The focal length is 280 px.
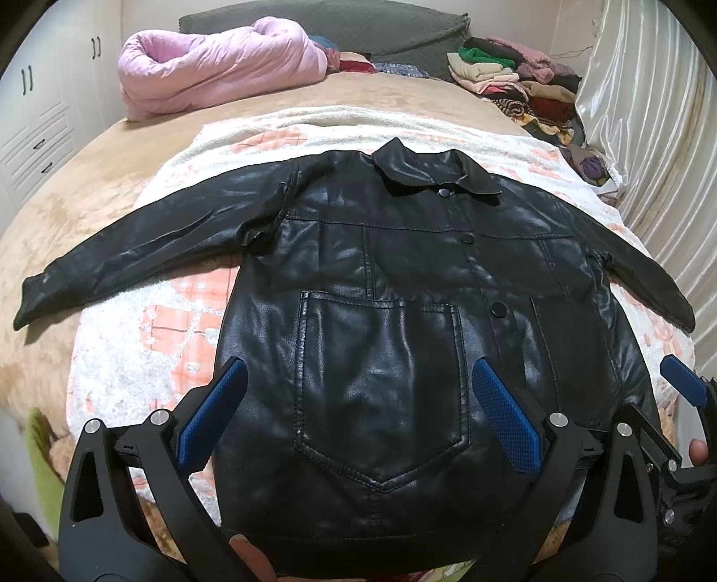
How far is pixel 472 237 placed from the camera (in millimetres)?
303

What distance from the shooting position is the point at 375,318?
214 mm

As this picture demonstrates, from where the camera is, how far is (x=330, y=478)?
0.145 m

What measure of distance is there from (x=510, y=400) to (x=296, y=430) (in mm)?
140

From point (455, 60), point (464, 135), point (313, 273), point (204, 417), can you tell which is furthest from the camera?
point (455, 60)

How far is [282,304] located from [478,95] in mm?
1785

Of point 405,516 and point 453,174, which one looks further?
point 453,174

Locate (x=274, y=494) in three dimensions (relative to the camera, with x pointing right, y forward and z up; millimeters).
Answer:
(-54, 133, -134)

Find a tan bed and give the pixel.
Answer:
(80, 214)

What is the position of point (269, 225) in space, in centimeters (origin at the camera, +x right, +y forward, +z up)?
(-9.1, 26.6, 6.2)

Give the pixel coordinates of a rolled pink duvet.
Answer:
(215, 67)

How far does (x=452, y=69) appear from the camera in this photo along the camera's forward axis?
1.434 m

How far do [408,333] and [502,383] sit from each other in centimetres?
12.7

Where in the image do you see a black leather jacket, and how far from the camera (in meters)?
(381,286), 0.238 meters

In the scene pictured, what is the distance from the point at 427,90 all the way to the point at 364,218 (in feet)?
3.959

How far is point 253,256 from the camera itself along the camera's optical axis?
0.248 meters

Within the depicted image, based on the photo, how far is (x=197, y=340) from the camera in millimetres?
195

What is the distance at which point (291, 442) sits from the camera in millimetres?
157

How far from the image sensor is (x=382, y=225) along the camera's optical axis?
0.303 metres

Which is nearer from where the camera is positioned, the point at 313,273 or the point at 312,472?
the point at 312,472
